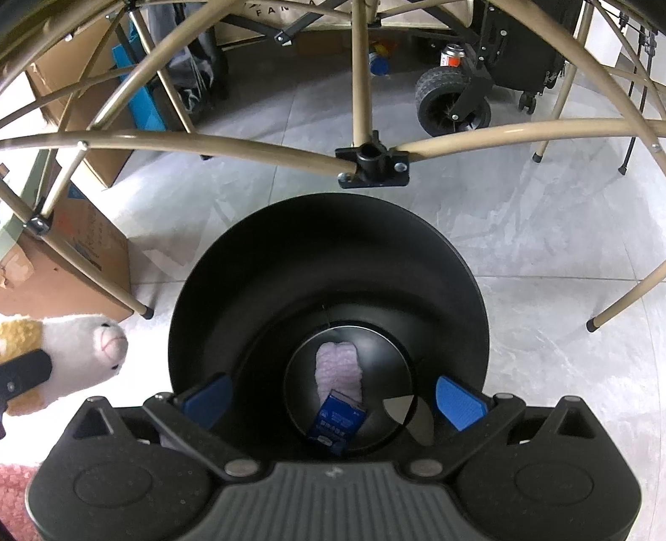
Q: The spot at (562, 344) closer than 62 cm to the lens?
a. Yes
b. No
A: a
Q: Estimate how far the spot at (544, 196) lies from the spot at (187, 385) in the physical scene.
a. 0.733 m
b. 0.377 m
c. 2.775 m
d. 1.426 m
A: a
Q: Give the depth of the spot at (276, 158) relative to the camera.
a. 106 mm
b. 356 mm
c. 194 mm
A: c
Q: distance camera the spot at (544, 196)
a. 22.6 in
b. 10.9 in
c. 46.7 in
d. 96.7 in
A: a
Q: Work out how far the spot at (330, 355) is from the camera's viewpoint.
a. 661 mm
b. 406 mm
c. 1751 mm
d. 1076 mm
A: b
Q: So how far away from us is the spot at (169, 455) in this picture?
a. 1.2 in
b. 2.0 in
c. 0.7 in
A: b
